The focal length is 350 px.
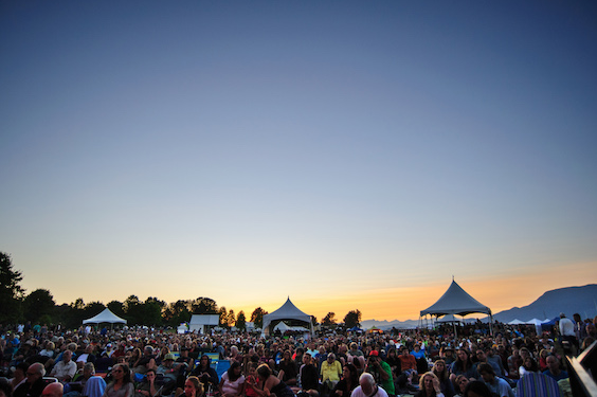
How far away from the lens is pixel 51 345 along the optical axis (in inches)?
479

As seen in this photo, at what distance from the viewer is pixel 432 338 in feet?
79.8

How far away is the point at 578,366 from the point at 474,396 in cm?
254

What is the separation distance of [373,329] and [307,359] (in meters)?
31.6

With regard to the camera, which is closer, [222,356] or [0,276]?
[222,356]

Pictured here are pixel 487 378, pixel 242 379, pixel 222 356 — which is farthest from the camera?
pixel 222 356

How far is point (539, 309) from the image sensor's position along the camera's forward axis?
5997 centimetres

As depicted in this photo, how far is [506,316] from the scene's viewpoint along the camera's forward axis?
160 feet

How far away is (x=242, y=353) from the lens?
17149mm

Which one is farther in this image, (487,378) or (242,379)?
(242,379)

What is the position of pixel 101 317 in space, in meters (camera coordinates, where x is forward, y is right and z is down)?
(35.85, -20.61, 12.48)

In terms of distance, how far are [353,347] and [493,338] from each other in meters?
13.9

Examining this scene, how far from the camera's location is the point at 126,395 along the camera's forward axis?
608cm

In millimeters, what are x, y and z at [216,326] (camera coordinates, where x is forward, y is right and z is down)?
(56393, -13458, 21165)

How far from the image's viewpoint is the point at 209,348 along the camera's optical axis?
16.1m

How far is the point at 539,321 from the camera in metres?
38.0

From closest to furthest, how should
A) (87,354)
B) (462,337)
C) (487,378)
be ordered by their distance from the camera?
(487,378) → (87,354) → (462,337)

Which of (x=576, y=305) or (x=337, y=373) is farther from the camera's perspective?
(x=576, y=305)

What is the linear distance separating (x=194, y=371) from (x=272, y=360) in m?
3.75

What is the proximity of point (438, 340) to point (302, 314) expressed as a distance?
11.6 m

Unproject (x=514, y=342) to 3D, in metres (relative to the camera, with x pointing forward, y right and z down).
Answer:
(16.83, 10.55, 7.06)

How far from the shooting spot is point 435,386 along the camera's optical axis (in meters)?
5.84

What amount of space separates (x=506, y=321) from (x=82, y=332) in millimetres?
48285
